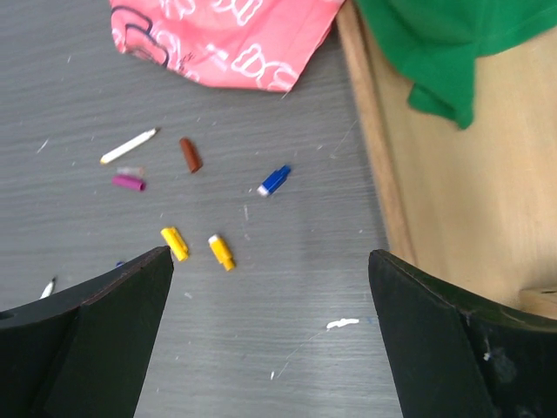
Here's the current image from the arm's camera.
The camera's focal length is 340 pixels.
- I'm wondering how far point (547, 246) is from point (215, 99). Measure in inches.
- ~14 in
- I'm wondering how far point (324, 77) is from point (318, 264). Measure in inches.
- ~8 in
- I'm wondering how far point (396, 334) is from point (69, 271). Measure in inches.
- ~17 in
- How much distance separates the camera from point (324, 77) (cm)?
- ~36 cm
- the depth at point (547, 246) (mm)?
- ~291 mm
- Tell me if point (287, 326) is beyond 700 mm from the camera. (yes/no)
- no
